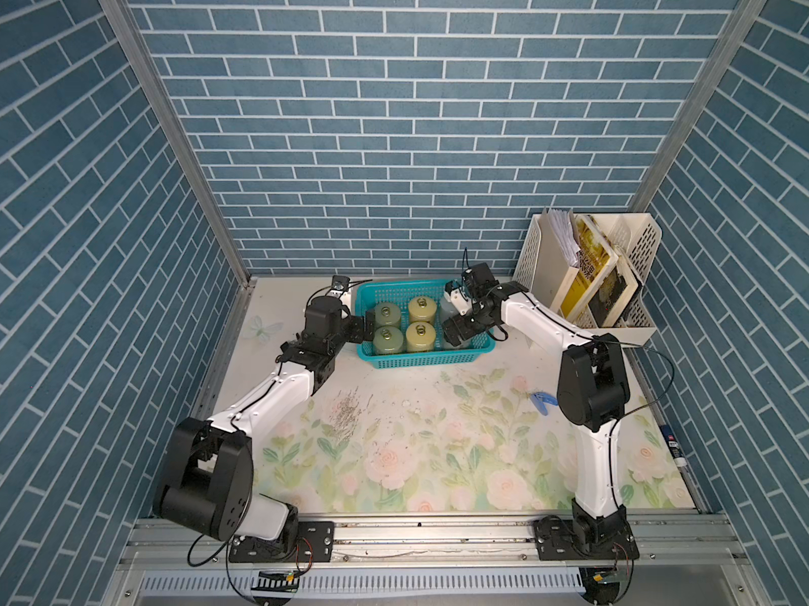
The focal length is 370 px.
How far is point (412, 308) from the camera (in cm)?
104.1
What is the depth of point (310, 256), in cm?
121.3
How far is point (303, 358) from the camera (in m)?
0.641
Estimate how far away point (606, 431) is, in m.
0.591
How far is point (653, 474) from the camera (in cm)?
84.7
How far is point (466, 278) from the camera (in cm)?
83.2
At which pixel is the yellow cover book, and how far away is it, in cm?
(597, 255), 94.6 cm
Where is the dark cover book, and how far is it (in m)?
(619, 284), 0.954 m
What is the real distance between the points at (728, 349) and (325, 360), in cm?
82.0
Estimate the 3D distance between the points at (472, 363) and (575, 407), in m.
0.442
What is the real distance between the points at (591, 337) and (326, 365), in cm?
43.9
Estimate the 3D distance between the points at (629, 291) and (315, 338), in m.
0.781
